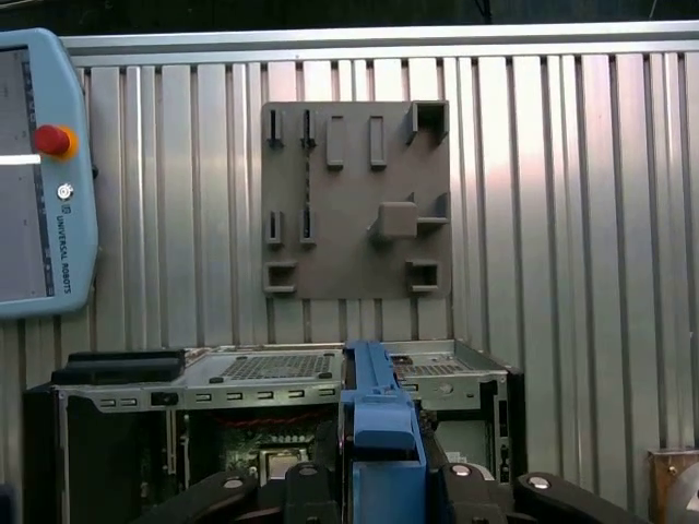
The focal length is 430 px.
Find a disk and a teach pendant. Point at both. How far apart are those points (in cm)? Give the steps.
Disk: pixel (377, 427), depth ~ 12.4 cm
Teach pendant: pixel (38, 175), depth ~ 44.0 cm
Difference in the image plane ~ 35.7 cm
Depth difference = 44.0 - 12.4 = 31.6 cm
Distance = sqrt(difference in the image plane**2 + depth difference**2) = sqrt(35.7**2 + 31.6**2) = 47.7 cm
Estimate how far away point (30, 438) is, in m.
0.303
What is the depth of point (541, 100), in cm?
48.7
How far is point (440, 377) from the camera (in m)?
0.311
